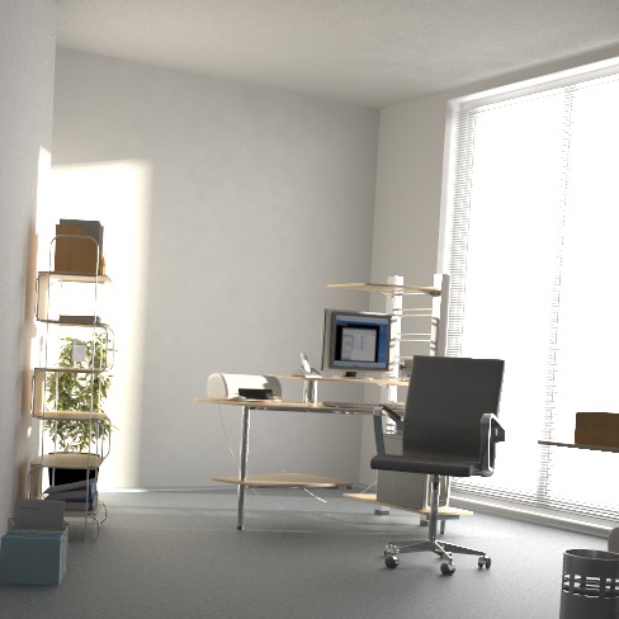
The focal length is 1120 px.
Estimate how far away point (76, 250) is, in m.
5.934
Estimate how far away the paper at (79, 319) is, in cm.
617.1
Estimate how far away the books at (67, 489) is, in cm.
611.2
